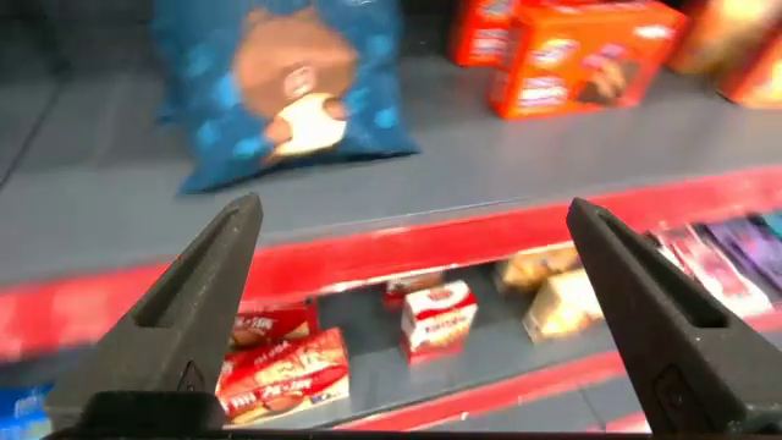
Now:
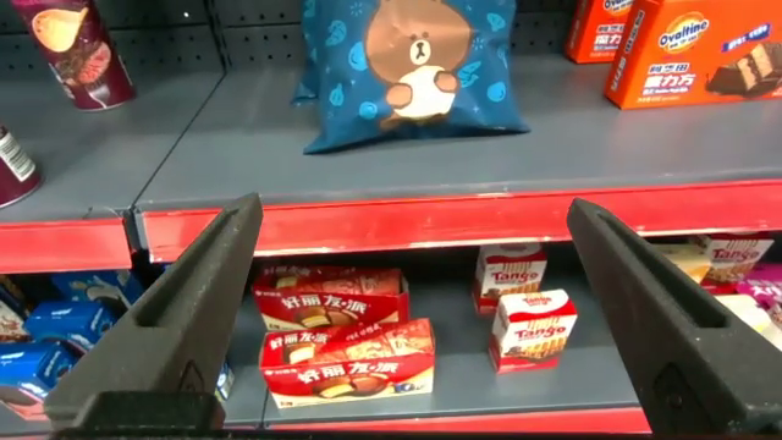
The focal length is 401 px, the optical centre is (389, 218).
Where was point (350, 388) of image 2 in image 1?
[263, 410]
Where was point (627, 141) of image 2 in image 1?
[511, 158]
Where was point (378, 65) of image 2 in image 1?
[252, 99]
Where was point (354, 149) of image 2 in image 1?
[238, 186]
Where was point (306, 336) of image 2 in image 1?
hidden
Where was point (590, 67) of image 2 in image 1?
[473, 71]
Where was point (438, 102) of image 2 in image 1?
[327, 131]
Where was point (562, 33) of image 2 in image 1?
[443, 34]
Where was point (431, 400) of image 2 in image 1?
[350, 402]
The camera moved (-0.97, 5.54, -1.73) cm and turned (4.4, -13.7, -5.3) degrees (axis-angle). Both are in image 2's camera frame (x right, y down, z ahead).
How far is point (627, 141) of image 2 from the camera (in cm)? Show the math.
Same point in image 1: (511, 158)
Lens distortion: small
Corrected for the turn = (511, 158) rotated by (-4.4, 13.7, 5.3) degrees = (629, 202)
Parallax in y = 202 − 141 = 61 px
Pixels from centre = 202 − 218 = -16 px
Depth = (focal length × move down − pixels from centre × move ahead) ÷ parallax = (401 × 5.54 − (-16) × (-1.73)) ÷ 61 = (2221.54 − 27.68) ÷ 61 = 2193.86 ÷ 61 = 36.0 cm
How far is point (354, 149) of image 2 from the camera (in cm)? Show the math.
Same point in image 1: (238, 186)
Lens distortion: small
Corrected for the turn = (238, 186) rotated by (-4.4, 13.7, 5.3) degrees = (342, 209)
Parallax in y = 209 − 149 = 60 px
Pixels from centre = 209 − 218 = -9 px
Depth = (focal length × move down − pixels from centre × move ahead) ÷ parallax = (401 × 5.54 − (-9) × (-1.73)) ÷ 60 = (2221.54 − 15.57) ÷ 60 = 2205.97 ÷ 60 = 36.8 cm
